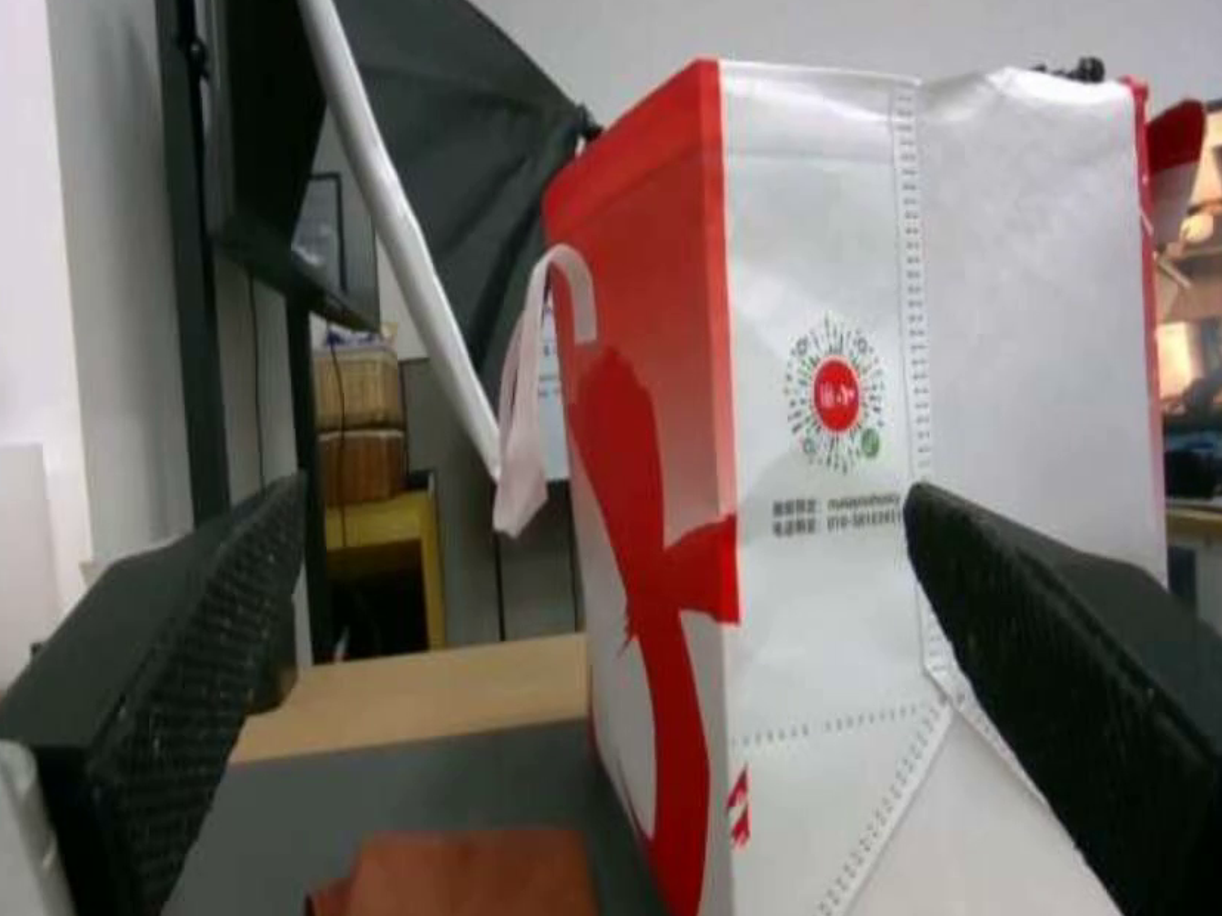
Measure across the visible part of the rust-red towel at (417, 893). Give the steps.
Real span ≈ 15.1 cm
Edges: (312, 893), (594, 893)
Apparent span = 594 - 312 = 282 px
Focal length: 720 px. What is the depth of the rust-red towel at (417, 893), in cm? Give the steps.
Depth = focal length * real span / apparent span = 720 * 15.1 / 282 = 38.6 cm
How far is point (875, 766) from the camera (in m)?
0.272
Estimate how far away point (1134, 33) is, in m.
2.657
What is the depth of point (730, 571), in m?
0.263
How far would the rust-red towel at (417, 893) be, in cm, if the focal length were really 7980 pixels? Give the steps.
Depth = focal length * real span / apparent span = 7980 * 15.1 / 282 = 427.3 cm
